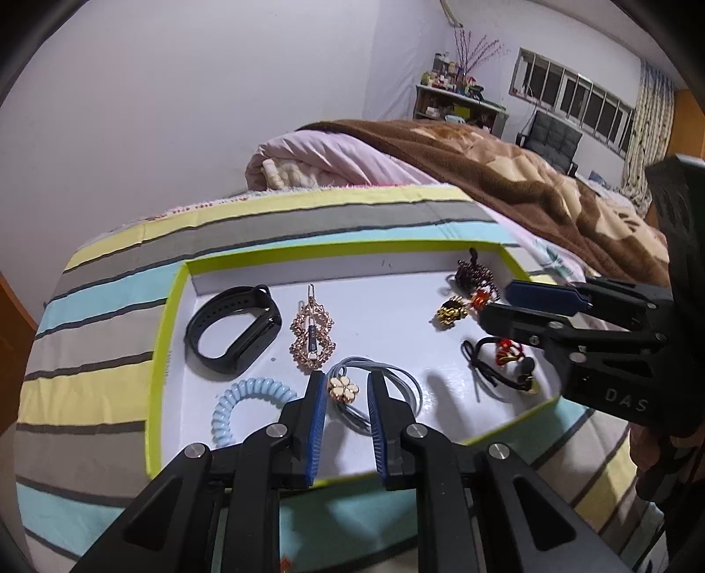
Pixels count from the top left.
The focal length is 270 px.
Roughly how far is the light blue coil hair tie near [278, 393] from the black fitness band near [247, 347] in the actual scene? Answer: about 1.3 inches
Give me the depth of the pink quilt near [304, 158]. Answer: about 19.9 inches
